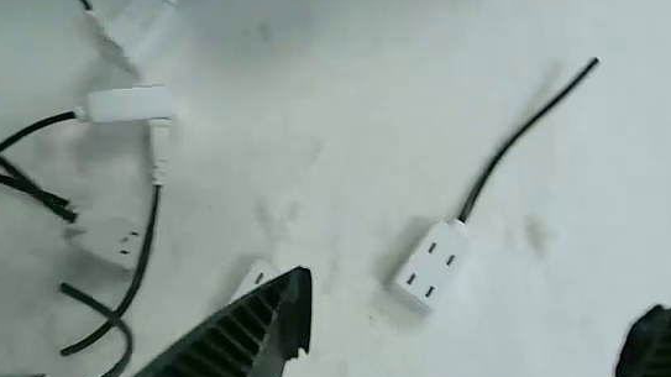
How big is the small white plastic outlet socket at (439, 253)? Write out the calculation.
Actual size ≈ 5.4 cm
Edges: (408, 303), (459, 222)
Size in the image = √((459 - 408)² + (303 - 222)²) = 96 px
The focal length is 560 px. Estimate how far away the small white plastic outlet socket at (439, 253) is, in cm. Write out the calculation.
Depth = focal length · actual size / size in the image = 560 · 5.4 / 96 = 31.5 cm
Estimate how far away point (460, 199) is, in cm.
33.0
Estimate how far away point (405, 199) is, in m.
0.333
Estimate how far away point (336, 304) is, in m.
0.328
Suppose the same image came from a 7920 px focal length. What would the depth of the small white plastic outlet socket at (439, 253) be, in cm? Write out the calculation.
Depth = focal length · actual size / size in the image = 7920 · 5.4 / 96 = 445.5 cm
